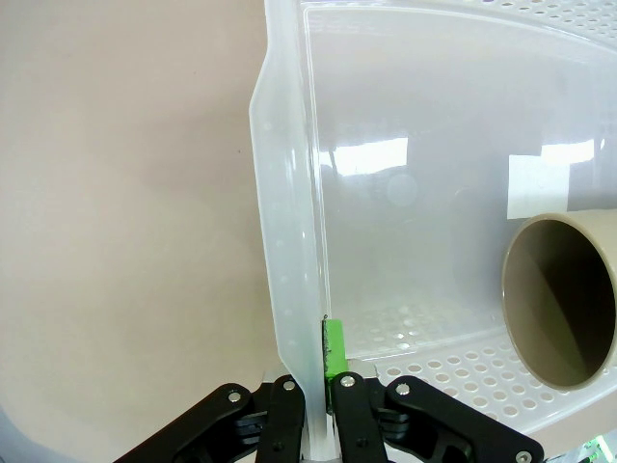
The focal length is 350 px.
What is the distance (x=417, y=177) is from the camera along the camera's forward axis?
18.3 centimetres

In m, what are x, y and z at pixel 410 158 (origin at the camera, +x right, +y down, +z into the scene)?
(0.055, -0.042, 0.180)

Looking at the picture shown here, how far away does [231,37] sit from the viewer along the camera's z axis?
167 millimetres

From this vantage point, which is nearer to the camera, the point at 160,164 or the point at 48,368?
the point at 160,164

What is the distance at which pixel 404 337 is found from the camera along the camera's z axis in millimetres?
208

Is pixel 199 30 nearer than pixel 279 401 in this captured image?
No

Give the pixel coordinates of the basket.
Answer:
[284,241]

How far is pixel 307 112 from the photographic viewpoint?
6.80 inches

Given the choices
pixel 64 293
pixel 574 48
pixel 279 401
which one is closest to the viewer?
pixel 279 401

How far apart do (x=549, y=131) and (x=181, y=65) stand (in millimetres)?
224

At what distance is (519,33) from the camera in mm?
155

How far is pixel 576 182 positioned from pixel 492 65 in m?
0.10

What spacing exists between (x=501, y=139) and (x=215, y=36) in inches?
6.83

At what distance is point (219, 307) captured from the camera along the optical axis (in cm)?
21.3

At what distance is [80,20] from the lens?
164 millimetres

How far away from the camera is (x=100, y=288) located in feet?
0.71

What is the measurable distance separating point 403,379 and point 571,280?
0.17 metres

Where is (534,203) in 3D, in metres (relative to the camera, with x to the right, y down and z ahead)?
(0.143, -0.021, 0.188)
